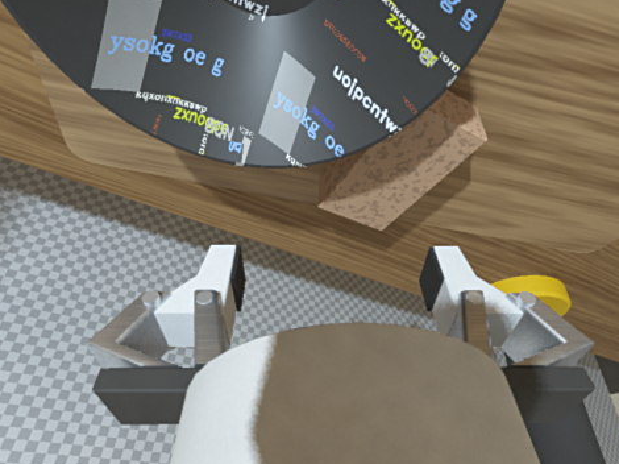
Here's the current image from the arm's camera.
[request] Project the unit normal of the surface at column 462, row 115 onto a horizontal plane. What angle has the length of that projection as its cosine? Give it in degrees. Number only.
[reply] 0
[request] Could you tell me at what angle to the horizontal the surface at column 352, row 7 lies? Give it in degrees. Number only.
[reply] 44
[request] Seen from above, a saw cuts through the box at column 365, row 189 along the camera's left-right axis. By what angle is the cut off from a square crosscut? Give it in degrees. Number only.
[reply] 26
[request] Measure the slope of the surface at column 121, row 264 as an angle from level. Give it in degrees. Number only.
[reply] 90
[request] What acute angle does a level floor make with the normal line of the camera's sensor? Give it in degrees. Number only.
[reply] 36
